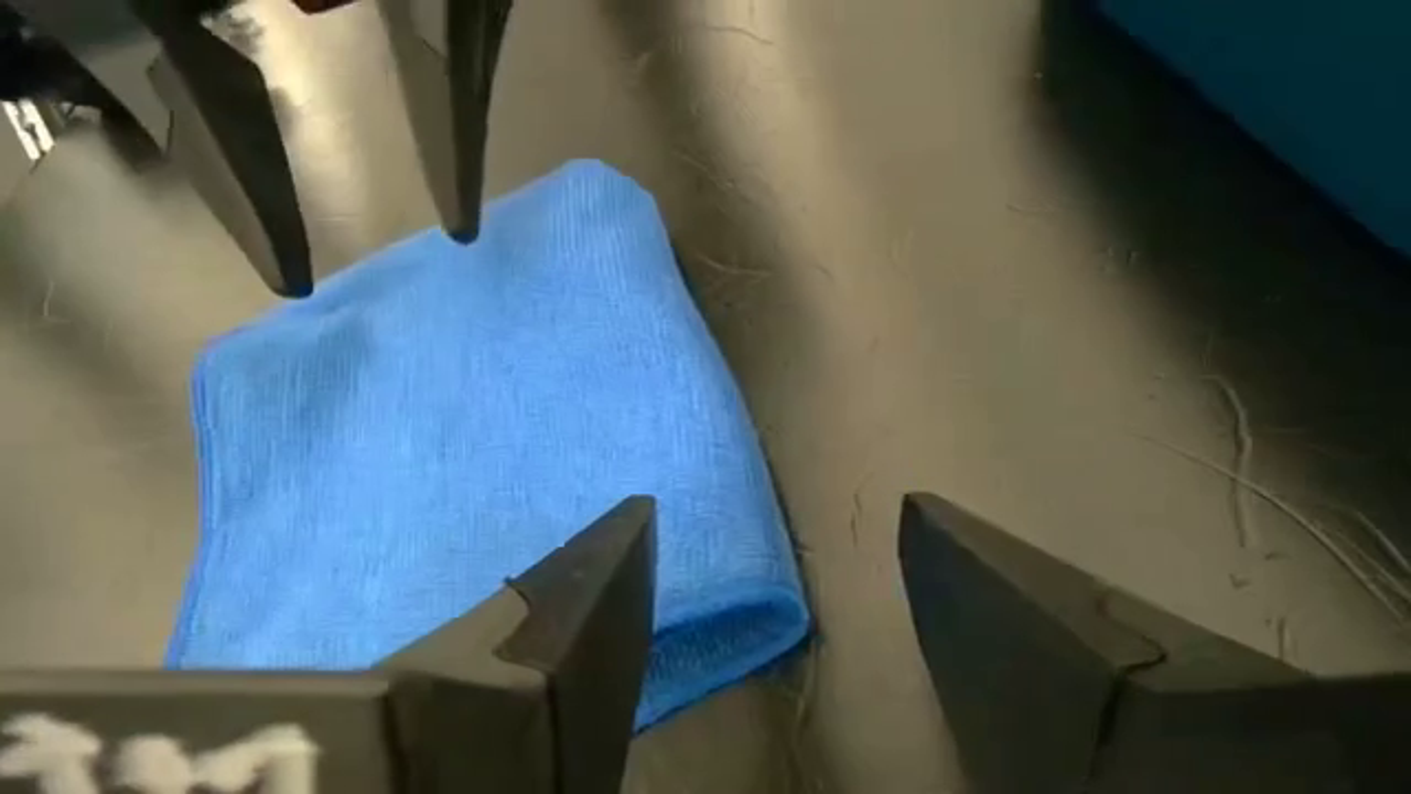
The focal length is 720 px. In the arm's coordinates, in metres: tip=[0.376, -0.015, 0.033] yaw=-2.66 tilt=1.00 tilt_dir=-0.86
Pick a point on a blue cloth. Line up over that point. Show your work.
Blue cloth: pixel (488, 389)
Where the gripper would land: (831, 605)
Error right in the image ≈ -0.082 m
Error up in the image ≈ 0.062 m
Image right, in the arm's axes = (cos(yaw), sin(yaw)) = (cos(-2.66), sin(-2.66)) = (-0.886, -0.463)
Image up, in the arm's axes = (-sin(yaw), cos(yaw)) = (0.463, -0.886)
Move = error right × image right + error up × image up = -0.082 × (-0.886, -0.463) + 0.062 × (0.463, -0.886) = (0.101, -0.017) m
Goal = tip + move = (0.376, -0.015) + (0.101, -0.017) = (0.477, -0.032) m
Length of the move = √(0.101² + (-0.017)²) = 0.102 m
Lined up before the move (within 0.02 m)? 0.102 ≥ 0.02, so no
